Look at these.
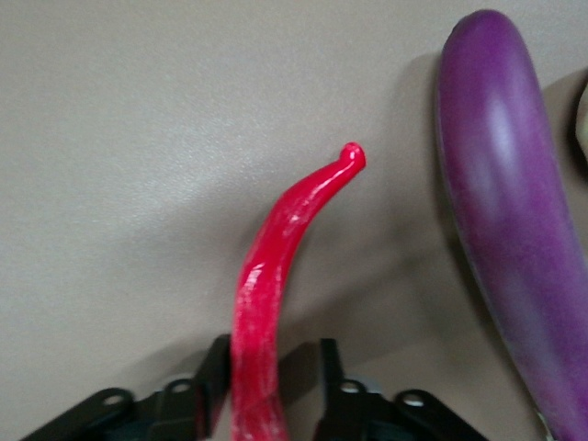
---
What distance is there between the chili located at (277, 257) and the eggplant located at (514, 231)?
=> 8.6 centimeters.
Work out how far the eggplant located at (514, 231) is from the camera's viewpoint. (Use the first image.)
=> 12.5 centimeters.
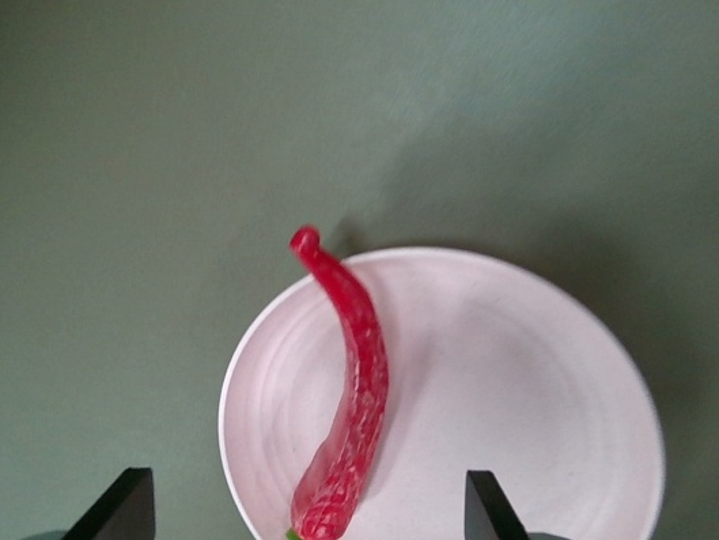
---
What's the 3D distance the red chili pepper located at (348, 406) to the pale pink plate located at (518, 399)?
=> 7.8 centimeters.
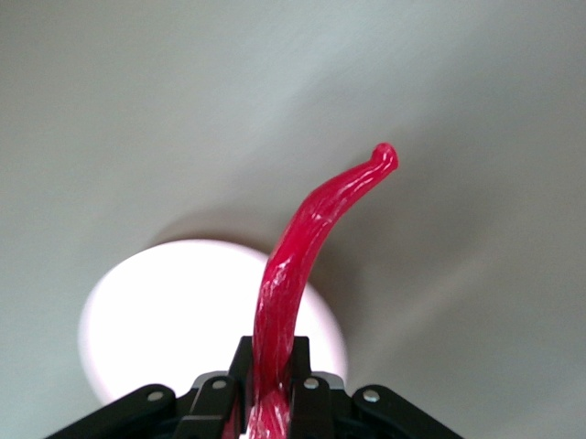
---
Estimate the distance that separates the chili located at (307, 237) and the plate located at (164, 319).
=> 18.6 centimeters.
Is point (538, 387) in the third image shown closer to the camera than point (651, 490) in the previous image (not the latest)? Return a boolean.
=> False
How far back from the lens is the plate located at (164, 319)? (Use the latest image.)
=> 28.4 centimeters.
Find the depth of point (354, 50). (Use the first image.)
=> 14.9 centimeters.
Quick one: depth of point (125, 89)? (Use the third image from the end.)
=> 14.4 centimeters.
